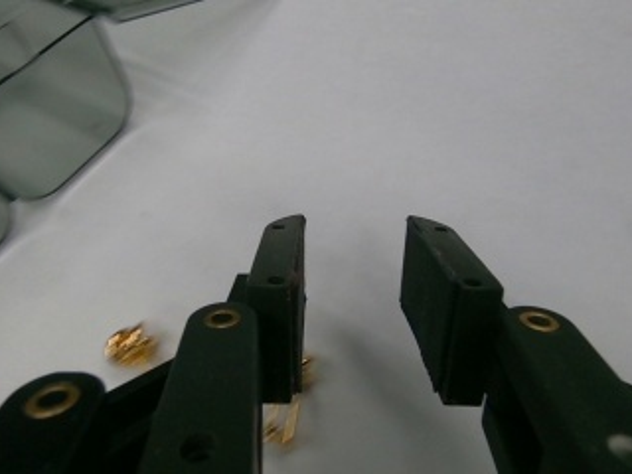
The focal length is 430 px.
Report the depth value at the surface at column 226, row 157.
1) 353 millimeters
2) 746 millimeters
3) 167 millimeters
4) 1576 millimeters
3
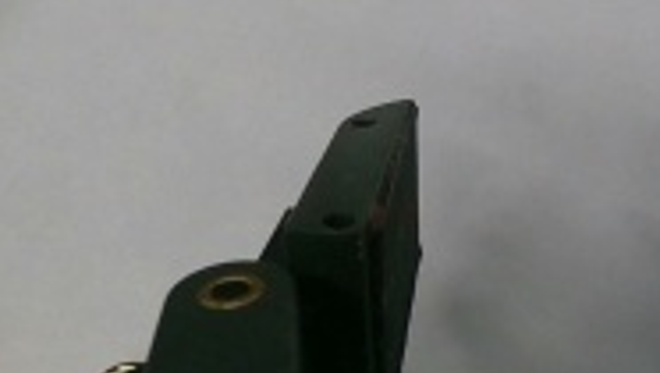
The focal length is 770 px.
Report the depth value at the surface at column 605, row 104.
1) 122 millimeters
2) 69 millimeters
1
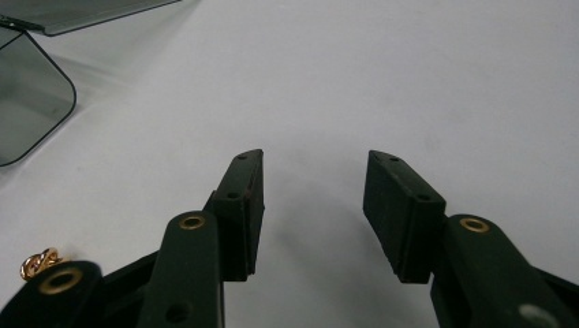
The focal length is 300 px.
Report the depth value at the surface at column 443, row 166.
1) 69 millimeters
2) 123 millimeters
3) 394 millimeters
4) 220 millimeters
2
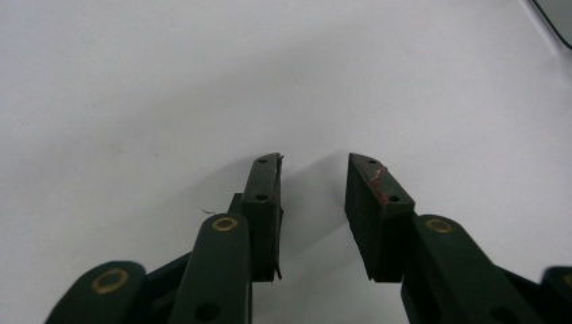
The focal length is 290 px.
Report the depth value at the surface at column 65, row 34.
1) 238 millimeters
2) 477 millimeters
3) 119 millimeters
3
